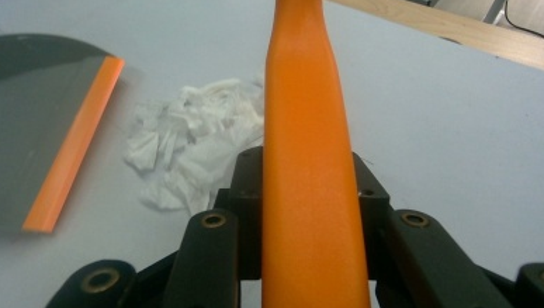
depth to the surface at (325, 197) (metres) = 0.074
farther of the surface at (537, 68) and the orange handle at (308, 190) = surface at (537, 68)
distance from camera to the surface at (520, 283) (metres) = 0.059
the orange handle at (308, 190) distance from the surface at (308, 168) (metres) = 0.006
